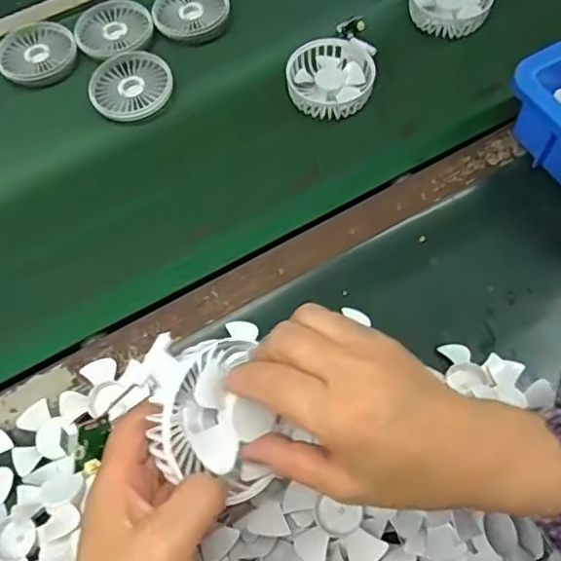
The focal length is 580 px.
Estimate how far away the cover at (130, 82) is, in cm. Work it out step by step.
Edges: (88, 86), (173, 86)
Real span ≈ 9.3 cm
Apparent span = 173 − 88 = 85 px
Depth = focal length × real span / apparent span = 580 × 9.3 / 85 = 63.5 cm
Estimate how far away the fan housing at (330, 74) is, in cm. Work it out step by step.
Edges: (285, 75), (376, 75)
Real span ≈ 9.5 cm
Apparent span = 376 − 285 = 91 px
Depth = focal length × real span / apparent span = 580 × 9.5 / 91 = 60.5 cm
